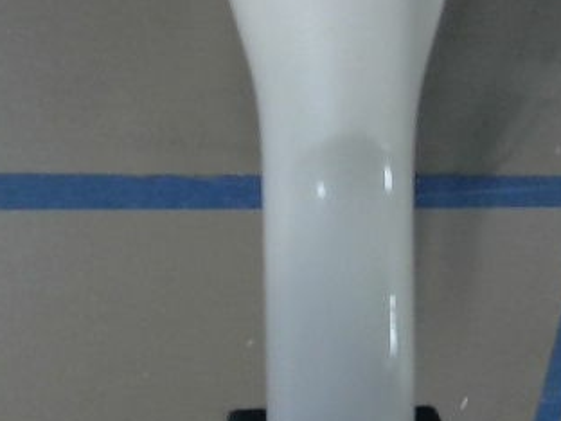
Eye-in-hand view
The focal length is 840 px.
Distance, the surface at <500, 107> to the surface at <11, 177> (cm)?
~12.7 cm
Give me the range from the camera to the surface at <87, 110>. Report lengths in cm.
~20.0 cm
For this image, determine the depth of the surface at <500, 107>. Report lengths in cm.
~22.2 cm
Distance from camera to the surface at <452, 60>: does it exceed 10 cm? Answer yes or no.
yes
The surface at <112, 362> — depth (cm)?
~23.3 cm
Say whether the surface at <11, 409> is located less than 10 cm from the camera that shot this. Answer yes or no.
no
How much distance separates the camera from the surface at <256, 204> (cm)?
~22.0 cm
